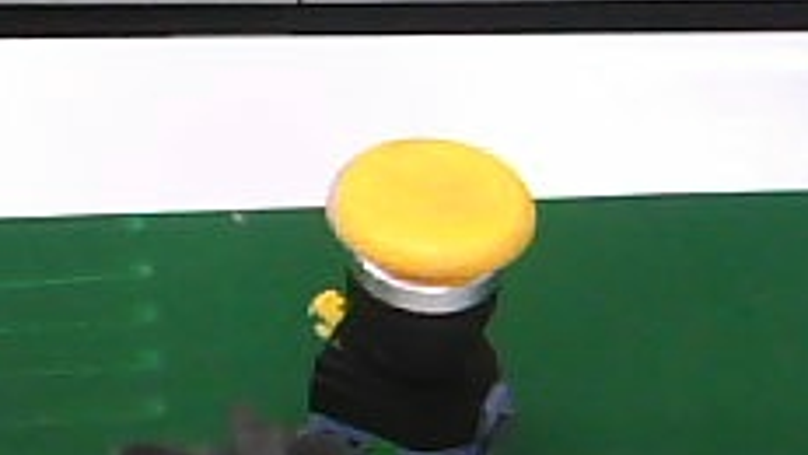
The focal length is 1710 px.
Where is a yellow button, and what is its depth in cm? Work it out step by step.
Pixel: (435, 211)
Edges: (330, 213), (533, 213)
Size in the image = 533 - 330 = 203 px
Real size ≈ 3.7 cm
Distance from the camera = focal length * real size / size in the image = 1710 * 3.7 / 203 = 31.2 cm
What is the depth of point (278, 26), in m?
0.626
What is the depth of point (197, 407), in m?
0.373
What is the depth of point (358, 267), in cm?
32.0
